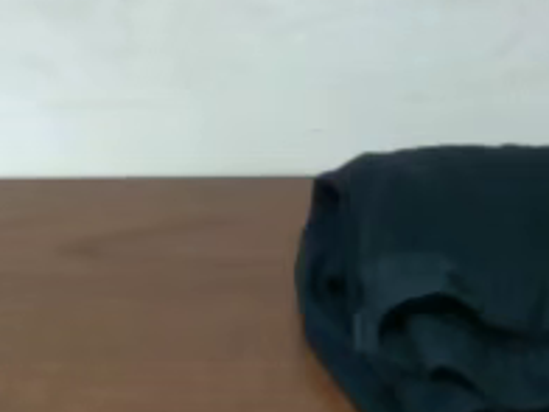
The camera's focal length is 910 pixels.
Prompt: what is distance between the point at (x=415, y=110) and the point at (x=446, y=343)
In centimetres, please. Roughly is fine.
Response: 26 cm

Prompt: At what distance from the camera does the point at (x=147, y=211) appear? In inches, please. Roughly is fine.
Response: 23 in

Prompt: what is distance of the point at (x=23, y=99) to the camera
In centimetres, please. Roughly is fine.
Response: 61 cm

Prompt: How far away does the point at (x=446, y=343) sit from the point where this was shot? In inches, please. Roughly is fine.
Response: 14 in

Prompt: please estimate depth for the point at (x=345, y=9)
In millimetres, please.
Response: 577 mm

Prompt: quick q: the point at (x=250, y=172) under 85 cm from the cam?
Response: yes

